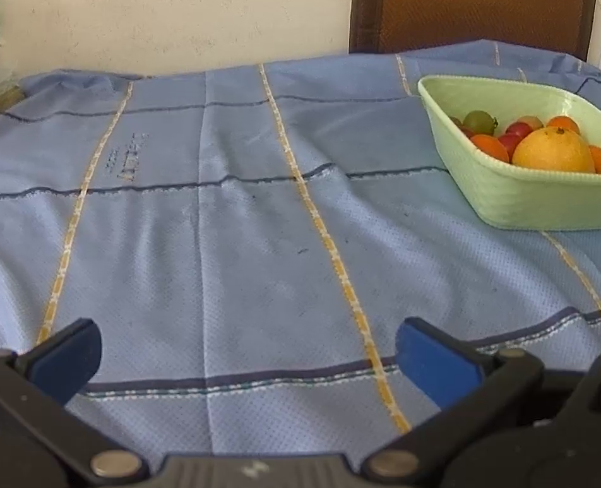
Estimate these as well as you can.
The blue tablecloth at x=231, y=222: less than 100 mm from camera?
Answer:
No.
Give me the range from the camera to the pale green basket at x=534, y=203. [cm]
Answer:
26.8 cm.
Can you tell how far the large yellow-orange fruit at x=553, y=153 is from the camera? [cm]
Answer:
27.4 cm.
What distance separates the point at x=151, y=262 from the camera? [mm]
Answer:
256 mm.
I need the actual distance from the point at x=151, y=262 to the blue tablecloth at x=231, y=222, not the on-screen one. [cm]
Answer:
5.7 cm.
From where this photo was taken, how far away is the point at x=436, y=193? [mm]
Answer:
319 mm.
